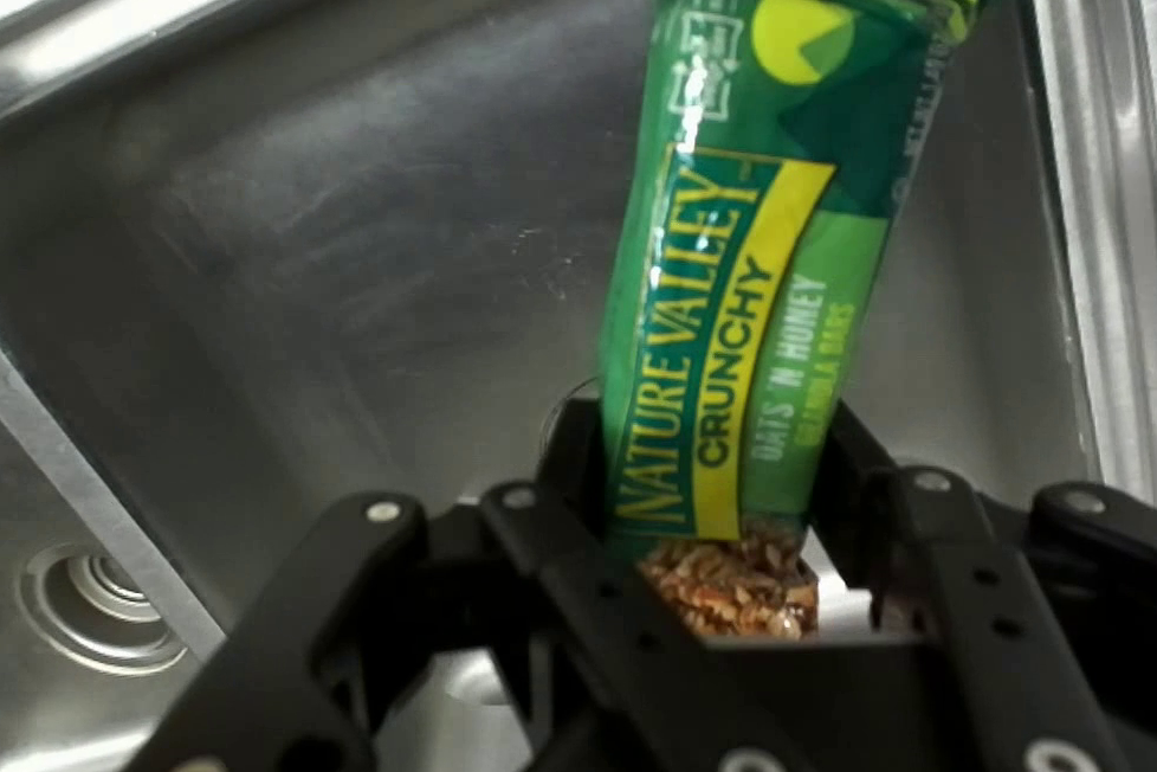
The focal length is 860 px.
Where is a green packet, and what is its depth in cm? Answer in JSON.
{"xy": [805, 42], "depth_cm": 11.1}
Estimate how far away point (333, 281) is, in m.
0.433
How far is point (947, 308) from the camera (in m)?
0.404
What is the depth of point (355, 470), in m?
0.488
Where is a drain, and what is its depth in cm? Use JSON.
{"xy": [89, 612], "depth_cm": 58.6}
